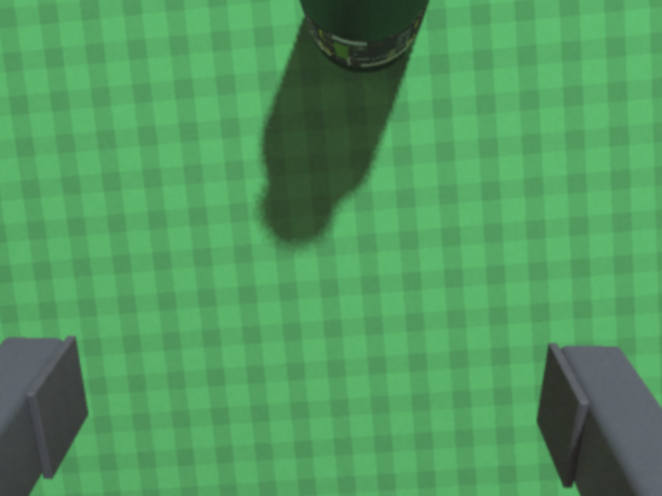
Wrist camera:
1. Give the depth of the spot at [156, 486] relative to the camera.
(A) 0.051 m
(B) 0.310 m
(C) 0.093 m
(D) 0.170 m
(B)
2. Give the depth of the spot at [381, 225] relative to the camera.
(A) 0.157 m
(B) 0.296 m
(B)
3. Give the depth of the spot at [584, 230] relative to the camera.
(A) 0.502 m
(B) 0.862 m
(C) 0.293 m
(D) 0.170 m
(C)
